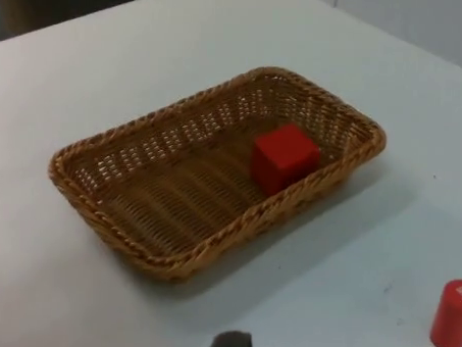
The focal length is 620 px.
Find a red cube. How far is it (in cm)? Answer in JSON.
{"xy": [286, 156], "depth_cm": 59.6}
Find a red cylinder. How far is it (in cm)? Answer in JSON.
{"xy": [460, 300], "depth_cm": 47.4}
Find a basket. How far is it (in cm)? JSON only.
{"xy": [161, 185], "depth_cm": 64.0}
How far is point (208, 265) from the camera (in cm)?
57.6
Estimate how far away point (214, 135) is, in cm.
69.4
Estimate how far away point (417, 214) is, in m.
0.638
